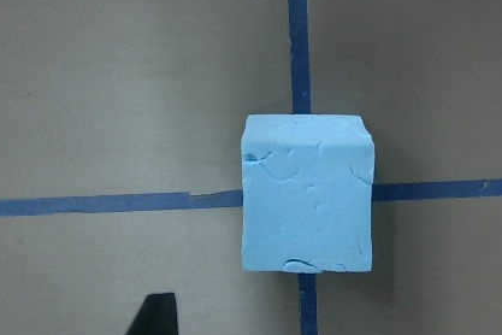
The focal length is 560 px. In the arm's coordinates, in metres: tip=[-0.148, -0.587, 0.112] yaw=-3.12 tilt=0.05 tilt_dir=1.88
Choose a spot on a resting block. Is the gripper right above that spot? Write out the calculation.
Resting block: at (306, 163)
Spot straight below the gripper: (327, 199)
Gap right in the picture ≈ -0.009 m
Gap up in the picture ≈ 0.016 m
Picture right, in the arm's axes = (cos(yaw), sin(yaw)) = (cos(-3.12), sin(-3.12)) = (-1.000, -0.022)
Picture up, in the arm's axes = (-sin(yaw), cos(yaw)) = (0.022, -1.000)
Move = gap right × picture right + gap up × picture up = -0.009 × (-1.000, -0.022) + 0.016 × (0.022, -1.000) = (0.009, -0.016) m
Goal = tip + move = (-0.148, -0.587) + (0.009, -0.016) = (-0.139, -0.603) m
Length of the move = √(0.009² + (-0.016)²) = 0.018 m
Lined up (within 0.02 m)? 0.018 < 0.02, so yes
